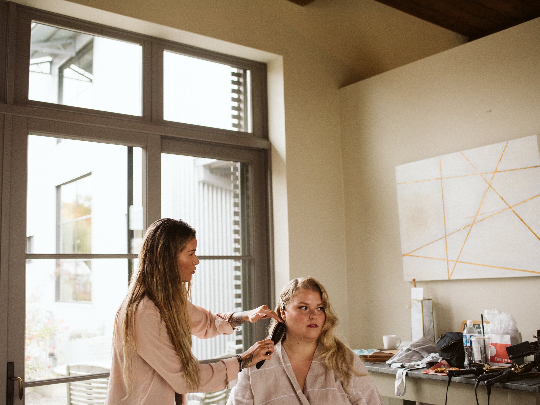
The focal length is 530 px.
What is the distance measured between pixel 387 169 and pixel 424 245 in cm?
64

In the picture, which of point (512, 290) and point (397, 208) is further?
point (397, 208)

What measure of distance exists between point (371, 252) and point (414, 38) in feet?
6.71

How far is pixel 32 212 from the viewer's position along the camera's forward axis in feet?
9.75

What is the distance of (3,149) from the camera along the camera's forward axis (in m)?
2.87

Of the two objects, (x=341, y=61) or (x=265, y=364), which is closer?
(x=265, y=364)

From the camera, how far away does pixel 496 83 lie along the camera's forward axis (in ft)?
10.5

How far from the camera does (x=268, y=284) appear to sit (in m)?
3.81

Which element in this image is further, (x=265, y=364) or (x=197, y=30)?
(x=197, y=30)

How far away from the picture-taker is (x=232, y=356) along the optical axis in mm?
3669

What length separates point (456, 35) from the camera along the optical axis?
16.0 ft

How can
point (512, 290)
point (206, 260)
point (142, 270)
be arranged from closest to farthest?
point (142, 270) → point (512, 290) → point (206, 260)

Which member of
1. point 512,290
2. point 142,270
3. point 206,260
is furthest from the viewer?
point 206,260

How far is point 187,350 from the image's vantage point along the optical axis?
81.2 inches

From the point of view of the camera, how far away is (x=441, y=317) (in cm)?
337

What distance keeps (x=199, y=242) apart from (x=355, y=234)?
1.18 metres

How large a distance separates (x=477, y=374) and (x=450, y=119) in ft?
5.37

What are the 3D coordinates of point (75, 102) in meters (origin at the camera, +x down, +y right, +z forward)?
(-0.60, -1.16, 3.18)

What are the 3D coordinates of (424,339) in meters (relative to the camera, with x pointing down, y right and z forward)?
(0.82, 0.93, 3.17)

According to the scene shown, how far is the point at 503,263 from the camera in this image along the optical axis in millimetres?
3048

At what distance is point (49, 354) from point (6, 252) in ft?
1.98

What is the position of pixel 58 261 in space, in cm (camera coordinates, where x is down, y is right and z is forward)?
(33, -119, 302)

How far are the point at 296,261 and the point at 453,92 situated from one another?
60.7 inches
